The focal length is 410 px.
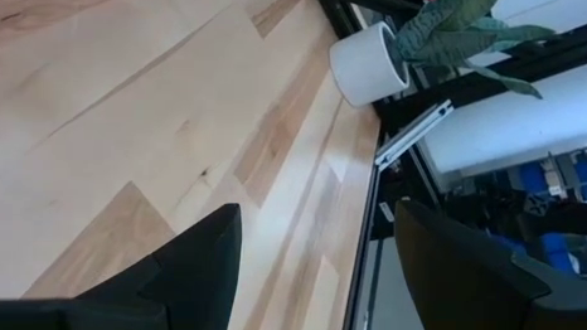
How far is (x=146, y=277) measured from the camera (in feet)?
0.213

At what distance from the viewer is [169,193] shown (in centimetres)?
24.5

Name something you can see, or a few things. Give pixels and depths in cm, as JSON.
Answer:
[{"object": "white pot", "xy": [362, 62], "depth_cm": 52.4}]

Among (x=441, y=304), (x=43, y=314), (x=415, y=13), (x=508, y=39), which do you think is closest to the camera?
(x=43, y=314)

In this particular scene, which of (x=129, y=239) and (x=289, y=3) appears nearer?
(x=129, y=239)

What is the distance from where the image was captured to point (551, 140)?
4.042 m

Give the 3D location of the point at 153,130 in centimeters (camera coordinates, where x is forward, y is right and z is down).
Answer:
(24.8, -8.7, -2.1)

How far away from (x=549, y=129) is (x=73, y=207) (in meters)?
4.605

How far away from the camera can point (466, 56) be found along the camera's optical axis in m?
0.494

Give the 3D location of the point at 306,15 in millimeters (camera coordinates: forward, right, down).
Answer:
(527, 17, -195)

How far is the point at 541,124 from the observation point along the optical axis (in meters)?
4.004

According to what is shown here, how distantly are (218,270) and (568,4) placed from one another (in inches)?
168.01

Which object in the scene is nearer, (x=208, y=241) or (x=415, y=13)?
(x=208, y=241)

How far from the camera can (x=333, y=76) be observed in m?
0.543

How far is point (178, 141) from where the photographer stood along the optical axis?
26.4 centimetres

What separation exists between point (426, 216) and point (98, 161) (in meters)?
0.176

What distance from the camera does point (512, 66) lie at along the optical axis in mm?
569

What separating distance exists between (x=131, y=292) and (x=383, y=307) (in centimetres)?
278.3
